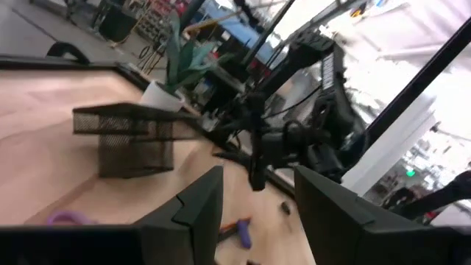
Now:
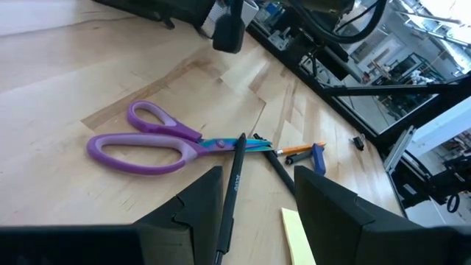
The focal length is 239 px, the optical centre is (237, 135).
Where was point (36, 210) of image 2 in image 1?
out of view
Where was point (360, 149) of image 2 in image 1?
[288, 213]
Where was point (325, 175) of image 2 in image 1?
[252, 249]
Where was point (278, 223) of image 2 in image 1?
out of view
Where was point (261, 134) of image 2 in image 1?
hidden
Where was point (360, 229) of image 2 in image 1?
on the gripper
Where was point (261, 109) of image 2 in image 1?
hidden
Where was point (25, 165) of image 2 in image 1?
out of view
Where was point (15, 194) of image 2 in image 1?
out of view
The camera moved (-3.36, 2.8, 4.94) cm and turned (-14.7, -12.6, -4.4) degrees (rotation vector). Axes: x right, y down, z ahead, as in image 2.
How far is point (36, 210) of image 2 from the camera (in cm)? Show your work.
In image 1: out of view, so can't triangulate
Depth by eye ≈ 14.0 cm
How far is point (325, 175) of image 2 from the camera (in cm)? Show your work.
In image 1: (252, 249)
Lens distortion: small
Without the rotation = (252, 249) rotated by (14.7, 12.6, 4.4) degrees = (297, 186)
Disparity in x = 297 - 325 = -28 px
Pixels from centre = 297 - 237 = 60 px
Depth = (focal length · move right - pixels from centre · move ahead) / disparity = (239 · (-3.36) - 60 · 4.94) / (-28) = (-803.04 - 296.4) / (-28) = -1099.44 / (-28) = 39.3 cm
